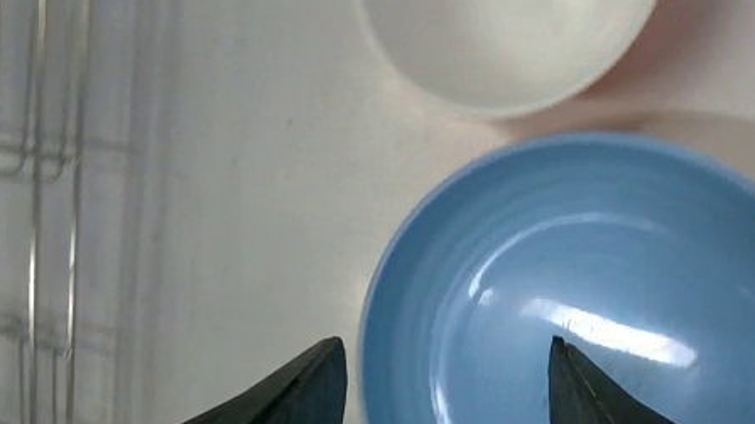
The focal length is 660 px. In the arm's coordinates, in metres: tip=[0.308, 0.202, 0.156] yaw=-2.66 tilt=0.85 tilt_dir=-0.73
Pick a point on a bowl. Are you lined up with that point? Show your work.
Bowl: pixel (625, 245)
Going straight down, the gripper lands at: (574, 295)
Offset right in the image ≈ 0.020 m
Offset up in the image ≈ 0.020 m
Image right, in the arm's axes = (cos(yaw), sin(yaw)) = (cos(-2.66), sin(-2.66)) = (-0.886, -0.463)
Image up, in the arm's axes = (-sin(yaw), cos(yaw)) = (0.463, -0.886)
Move = offset right · image right + offset up · image up = 0.020 · (-0.886, -0.463) + 0.020 · (0.463, -0.886) = (-0.008, -0.027) m
New position = tip + move = (0.308, 0.202) + (-0.008, -0.027) = (0.300, 0.175) m
Length of the move = √((-0.008)² + (-0.027)²) = 0.028 m
Lined up (within 0.02 m)? 0.028 ≥ 0.02, so no
